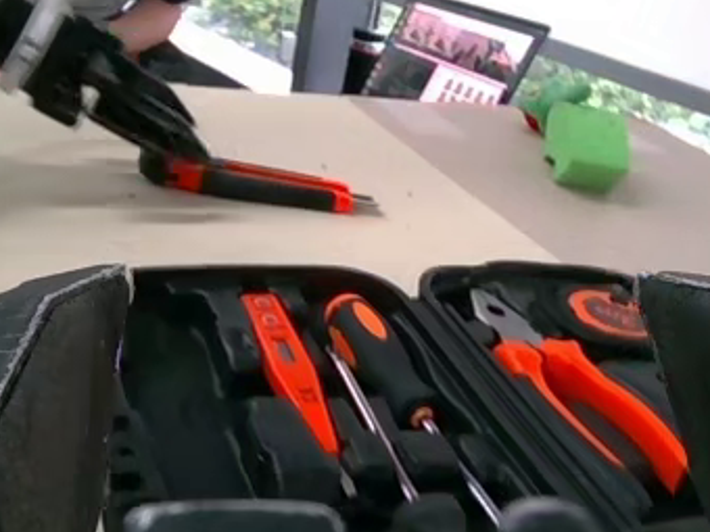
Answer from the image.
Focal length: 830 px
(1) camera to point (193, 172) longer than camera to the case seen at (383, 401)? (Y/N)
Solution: Y.
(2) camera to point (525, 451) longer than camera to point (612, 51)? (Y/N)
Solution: N.
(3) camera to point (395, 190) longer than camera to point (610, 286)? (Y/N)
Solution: Y.
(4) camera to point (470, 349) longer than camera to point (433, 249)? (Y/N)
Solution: N.
